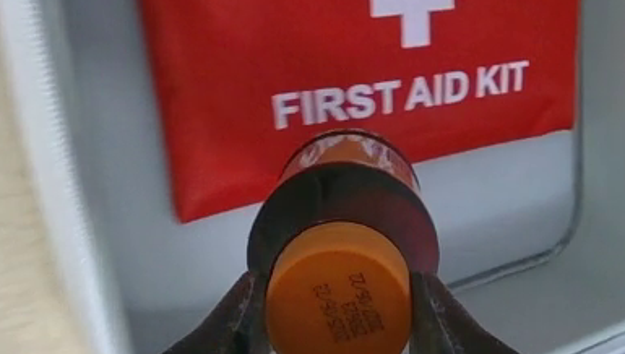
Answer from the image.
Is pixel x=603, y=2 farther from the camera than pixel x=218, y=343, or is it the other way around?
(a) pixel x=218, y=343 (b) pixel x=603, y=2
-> b
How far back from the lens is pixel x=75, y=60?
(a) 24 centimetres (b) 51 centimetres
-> a
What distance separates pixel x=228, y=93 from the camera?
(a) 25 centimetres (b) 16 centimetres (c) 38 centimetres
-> a
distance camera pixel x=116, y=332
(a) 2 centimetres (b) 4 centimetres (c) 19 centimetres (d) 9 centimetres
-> c
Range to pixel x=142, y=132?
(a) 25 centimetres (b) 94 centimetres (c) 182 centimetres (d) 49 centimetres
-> a
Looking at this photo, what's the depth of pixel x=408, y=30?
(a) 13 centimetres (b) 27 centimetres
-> b
